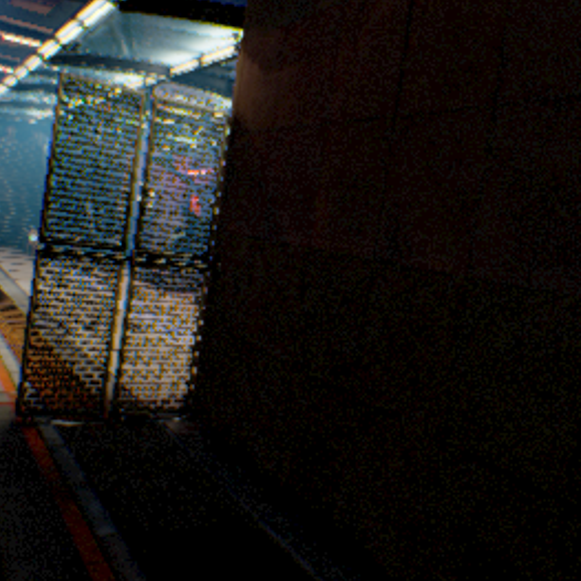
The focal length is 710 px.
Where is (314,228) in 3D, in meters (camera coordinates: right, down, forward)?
(0.35, -0.78, 8.69)

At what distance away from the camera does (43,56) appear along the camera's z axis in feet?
60.2

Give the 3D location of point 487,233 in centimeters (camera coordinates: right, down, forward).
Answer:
(173, -51, 592)

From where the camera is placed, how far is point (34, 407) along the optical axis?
10723 mm

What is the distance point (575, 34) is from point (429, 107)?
1820mm

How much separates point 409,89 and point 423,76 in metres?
0.23

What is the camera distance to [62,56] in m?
18.5

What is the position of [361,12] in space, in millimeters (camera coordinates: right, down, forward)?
(868, -3270, 8141)

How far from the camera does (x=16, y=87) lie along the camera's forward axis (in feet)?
81.0

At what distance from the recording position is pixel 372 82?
7.80 metres

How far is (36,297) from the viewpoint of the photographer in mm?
10491

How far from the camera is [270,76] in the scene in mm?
10258

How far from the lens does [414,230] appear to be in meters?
6.87

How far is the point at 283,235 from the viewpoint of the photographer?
9.43 metres
